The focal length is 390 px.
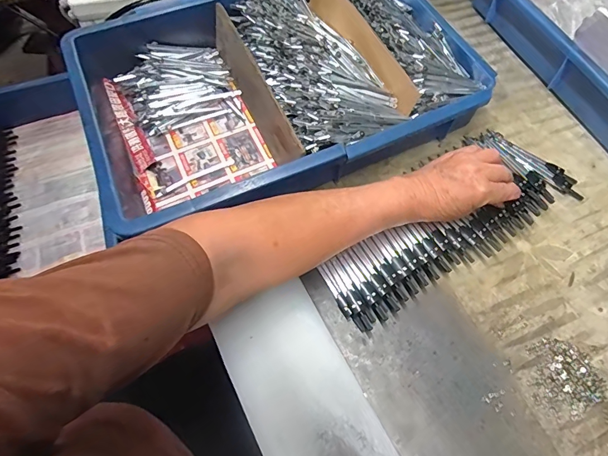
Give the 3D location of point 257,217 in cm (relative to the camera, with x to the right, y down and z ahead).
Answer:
(-3.5, -1.0, 31.4)

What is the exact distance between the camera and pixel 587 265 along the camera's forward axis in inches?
15.77

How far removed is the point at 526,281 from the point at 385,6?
13.76 inches

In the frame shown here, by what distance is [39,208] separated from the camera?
0.625 metres

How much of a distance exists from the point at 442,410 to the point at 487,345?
0.243ft

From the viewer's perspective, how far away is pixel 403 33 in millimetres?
435

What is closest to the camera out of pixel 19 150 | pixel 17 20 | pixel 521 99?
pixel 521 99

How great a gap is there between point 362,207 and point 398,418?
18.6 centimetres

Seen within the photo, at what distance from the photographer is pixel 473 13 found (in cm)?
56.7

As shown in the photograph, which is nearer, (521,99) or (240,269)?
(240,269)

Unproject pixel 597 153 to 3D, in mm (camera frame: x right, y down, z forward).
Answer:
(372, -94, 455)

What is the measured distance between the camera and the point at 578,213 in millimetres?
425

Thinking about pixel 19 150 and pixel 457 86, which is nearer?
pixel 457 86

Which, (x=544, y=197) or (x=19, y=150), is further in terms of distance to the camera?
(x=19, y=150)

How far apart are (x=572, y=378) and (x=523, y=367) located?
0.141 feet

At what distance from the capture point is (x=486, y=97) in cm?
40.8

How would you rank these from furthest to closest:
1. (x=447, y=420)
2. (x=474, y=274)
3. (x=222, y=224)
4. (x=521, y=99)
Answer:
1. (x=521, y=99)
2. (x=474, y=274)
3. (x=447, y=420)
4. (x=222, y=224)

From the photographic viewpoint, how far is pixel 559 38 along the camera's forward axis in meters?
0.445

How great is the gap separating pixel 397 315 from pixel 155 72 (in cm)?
40.0

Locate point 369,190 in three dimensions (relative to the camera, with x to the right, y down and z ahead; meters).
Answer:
(0.063, -0.036, 0.365)

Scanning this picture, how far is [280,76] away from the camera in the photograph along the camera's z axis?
44.9 cm

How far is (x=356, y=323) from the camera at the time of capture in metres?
0.389

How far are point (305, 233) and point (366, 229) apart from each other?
6.3 cm
